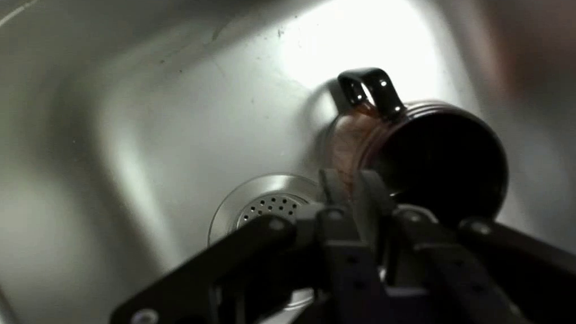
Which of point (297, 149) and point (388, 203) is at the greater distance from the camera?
I think point (297, 149).
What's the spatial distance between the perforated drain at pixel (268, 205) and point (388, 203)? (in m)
About 0.195 m apart.
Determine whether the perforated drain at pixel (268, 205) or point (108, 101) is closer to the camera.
Point (108, 101) is closest.
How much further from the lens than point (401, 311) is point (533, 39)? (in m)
Roughly 0.230 m.
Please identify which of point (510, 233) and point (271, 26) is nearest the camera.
Pretty sure it's point (510, 233).
